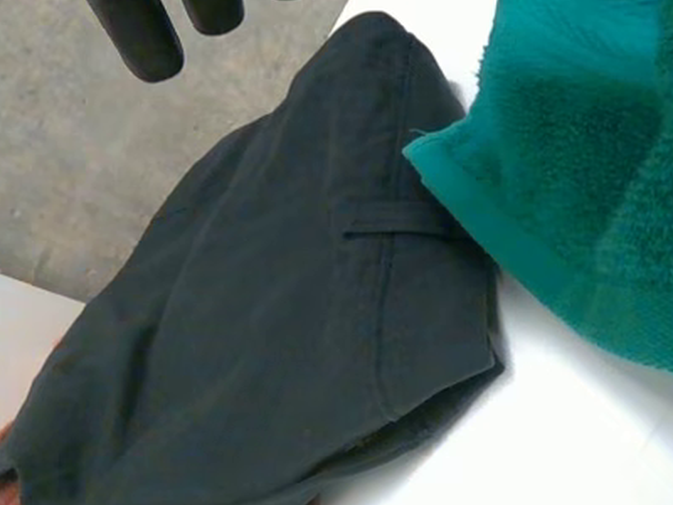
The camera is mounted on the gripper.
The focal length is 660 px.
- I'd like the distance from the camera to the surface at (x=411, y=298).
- Estimated at 22.3 cm.
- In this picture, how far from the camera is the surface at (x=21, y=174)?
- The camera is 62.6 cm from the surface at (x=21, y=174).
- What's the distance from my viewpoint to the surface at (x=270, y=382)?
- Around 25.1 cm.
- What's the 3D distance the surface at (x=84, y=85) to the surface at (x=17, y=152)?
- It comes to 8.5 cm.
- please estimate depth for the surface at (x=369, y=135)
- Roughly 26.9 cm from the viewpoint.
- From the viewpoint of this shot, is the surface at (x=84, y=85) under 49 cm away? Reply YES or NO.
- NO
